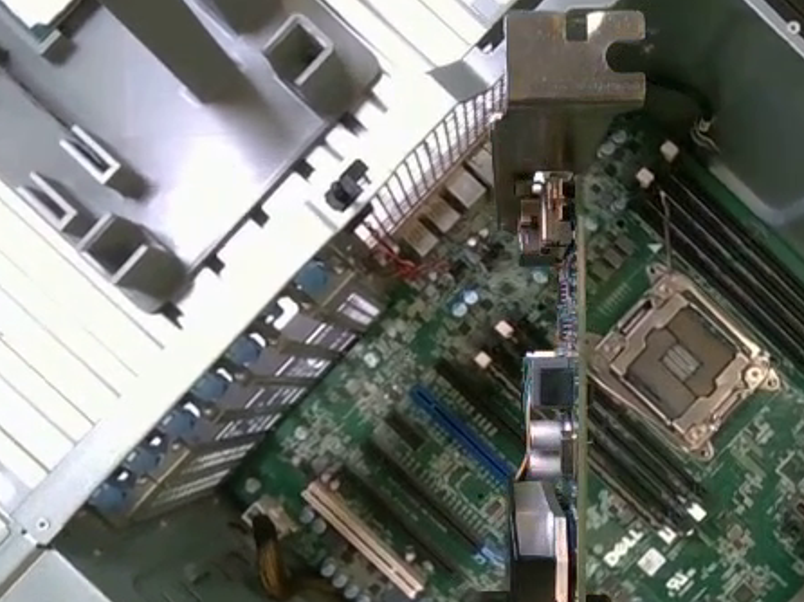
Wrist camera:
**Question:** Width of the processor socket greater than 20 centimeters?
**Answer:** No

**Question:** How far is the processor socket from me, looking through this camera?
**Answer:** About 40.5 centimeters

